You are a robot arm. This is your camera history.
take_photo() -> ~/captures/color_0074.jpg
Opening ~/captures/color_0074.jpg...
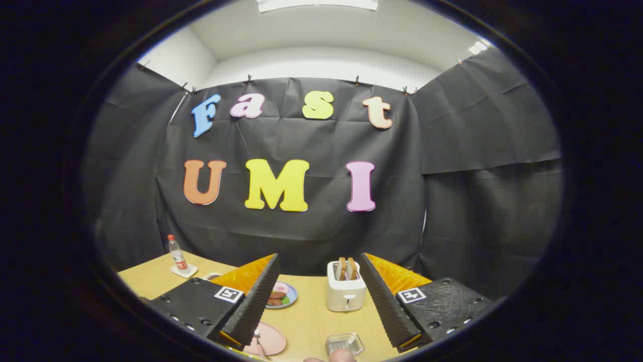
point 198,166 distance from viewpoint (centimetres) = 75.8
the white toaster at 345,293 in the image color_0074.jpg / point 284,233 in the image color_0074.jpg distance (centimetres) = 50.2
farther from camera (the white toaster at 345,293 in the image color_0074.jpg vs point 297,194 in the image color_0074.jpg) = point 297,194 in the image color_0074.jpg
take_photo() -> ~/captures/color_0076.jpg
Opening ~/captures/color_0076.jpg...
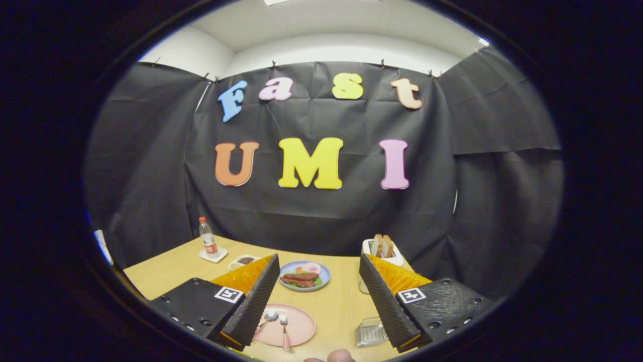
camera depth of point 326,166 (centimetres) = 86.3
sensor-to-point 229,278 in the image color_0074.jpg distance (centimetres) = 8.0
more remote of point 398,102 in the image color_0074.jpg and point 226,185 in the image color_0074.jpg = point 398,102 in the image color_0074.jpg
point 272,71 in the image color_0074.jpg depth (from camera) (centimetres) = 98.0
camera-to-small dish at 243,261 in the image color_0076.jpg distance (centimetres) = 54.4
